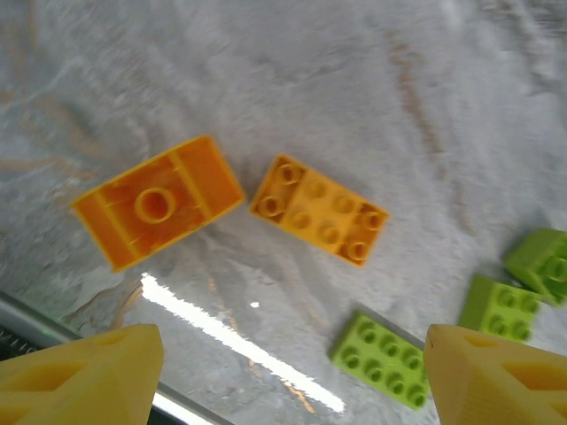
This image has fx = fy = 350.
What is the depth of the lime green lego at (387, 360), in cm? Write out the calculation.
Physical size ≈ 3.1 cm
Edge pixels: (371, 386), (401, 338)
Apparent size = √((401 − 371)² + (386 − 338)²) = 57 px
Distance = focal length × physical size ÷ apparent size = 350 × 3.1 ÷ 57 = 19.0 cm
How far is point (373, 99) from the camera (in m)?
0.185
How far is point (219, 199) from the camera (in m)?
0.141
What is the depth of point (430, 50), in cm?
18.8
